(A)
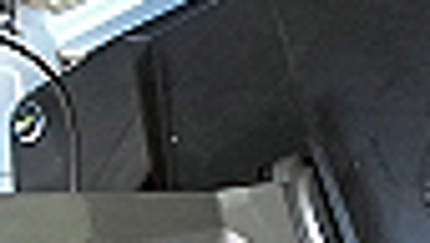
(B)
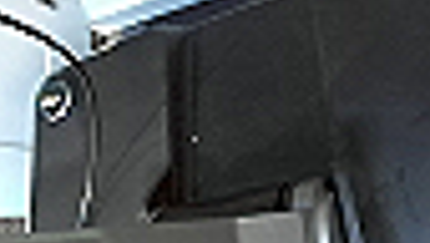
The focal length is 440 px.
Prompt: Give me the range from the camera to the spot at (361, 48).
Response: 42.8 cm.

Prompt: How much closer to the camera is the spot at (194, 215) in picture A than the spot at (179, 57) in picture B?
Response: 33.6 cm.

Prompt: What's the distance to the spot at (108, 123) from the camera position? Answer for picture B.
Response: 56.4 cm.

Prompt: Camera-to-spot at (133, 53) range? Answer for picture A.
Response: 56.6 cm.

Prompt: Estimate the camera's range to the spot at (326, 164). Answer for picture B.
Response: 43.6 cm.

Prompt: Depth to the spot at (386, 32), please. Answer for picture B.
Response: 41.9 cm.

